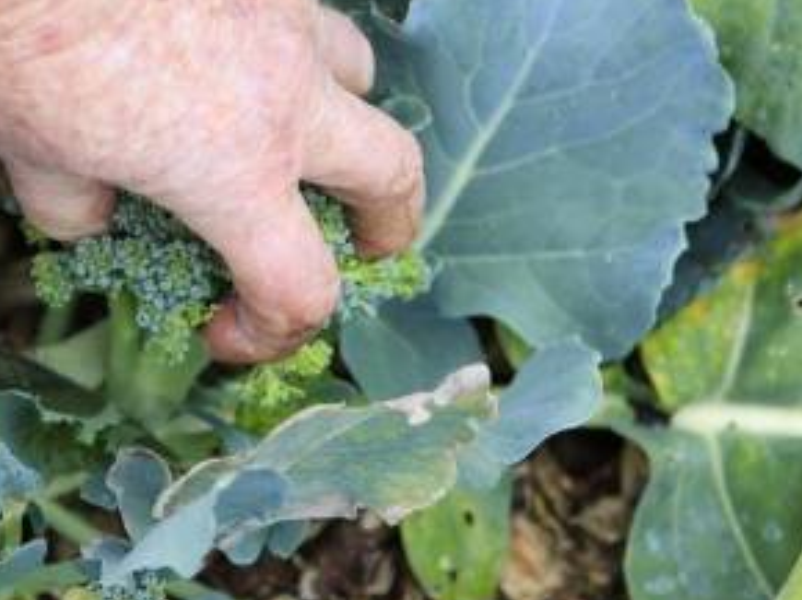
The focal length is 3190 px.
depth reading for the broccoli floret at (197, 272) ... 772 mm
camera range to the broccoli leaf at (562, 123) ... 835 mm
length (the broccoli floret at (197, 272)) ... 96 mm
